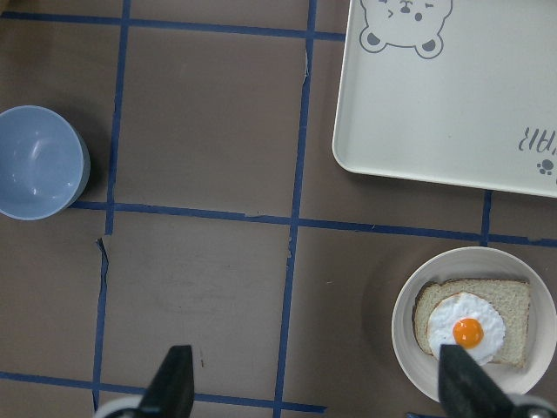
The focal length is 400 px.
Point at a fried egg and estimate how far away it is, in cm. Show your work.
Location: (465, 320)
Edge pixels: (428, 322), (505, 333)
Size in pixels = √((505 - 428)² + (333 - 322)²) = 78 px
Physical size ≈ 9.1 cm
Depth = focal length × physical size / size in pixels = 400 × 9.1 / 78 = 46.7 cm
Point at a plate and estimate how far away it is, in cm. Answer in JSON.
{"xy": [468, 261], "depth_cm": 49.8}
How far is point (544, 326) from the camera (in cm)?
48.9
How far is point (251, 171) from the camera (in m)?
0.518
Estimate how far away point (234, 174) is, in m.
0.519
